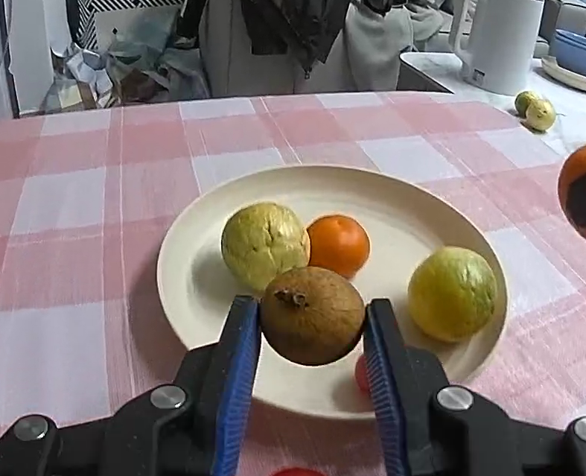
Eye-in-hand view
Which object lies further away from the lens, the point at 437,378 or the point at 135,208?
Of the point at 437,378 and the point at 135,208, the camera is farther from the point at 135,208.
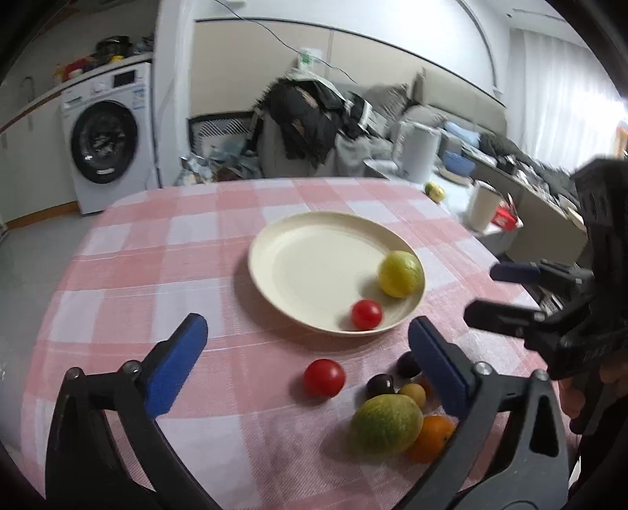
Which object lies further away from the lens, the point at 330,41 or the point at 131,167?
Of the point at 330,41 and the point at 131,167, the camera is farther from the point at 330,41.
